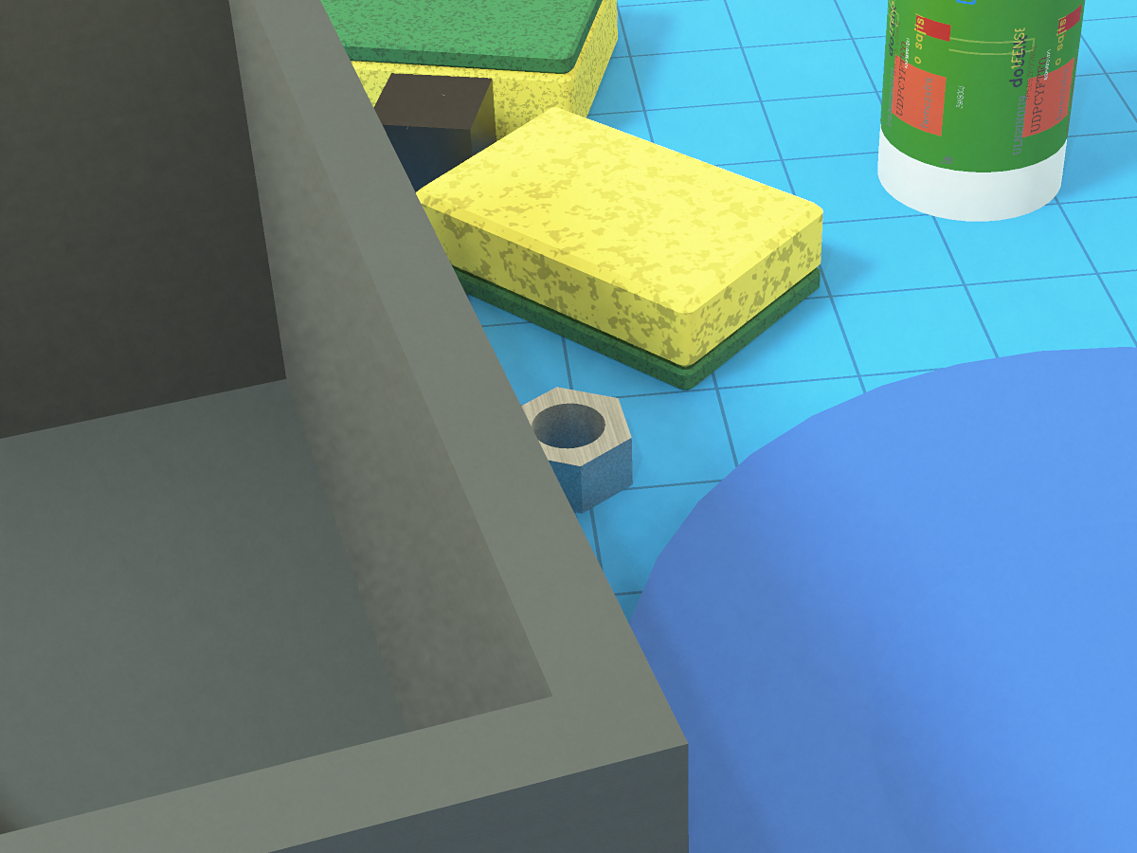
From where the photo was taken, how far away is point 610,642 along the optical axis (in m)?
0.242

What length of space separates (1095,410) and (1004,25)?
0.109 meters

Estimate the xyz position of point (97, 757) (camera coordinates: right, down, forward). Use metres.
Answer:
(-0.091, 0.064, 0.390)

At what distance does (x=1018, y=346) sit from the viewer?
0.490 meters

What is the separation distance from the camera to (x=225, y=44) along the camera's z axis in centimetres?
43.1

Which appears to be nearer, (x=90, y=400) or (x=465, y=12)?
(x=90, y=400)

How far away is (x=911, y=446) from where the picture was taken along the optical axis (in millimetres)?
441

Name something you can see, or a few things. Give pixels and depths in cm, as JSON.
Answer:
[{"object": "sponge", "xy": [625, 245], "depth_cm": 48.7}]

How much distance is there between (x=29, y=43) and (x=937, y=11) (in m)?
0.222

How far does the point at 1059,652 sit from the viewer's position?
0.401 metres

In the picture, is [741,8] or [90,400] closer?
[90,400]

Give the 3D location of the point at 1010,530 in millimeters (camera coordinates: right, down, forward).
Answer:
(94, 22, 429)

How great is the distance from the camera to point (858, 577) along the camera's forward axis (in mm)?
414

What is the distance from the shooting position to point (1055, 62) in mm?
512

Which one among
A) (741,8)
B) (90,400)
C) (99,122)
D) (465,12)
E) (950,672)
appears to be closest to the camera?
(950,672)

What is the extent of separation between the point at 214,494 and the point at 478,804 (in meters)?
0.240

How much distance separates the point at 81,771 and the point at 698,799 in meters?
0.119

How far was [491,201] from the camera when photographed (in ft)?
1.657
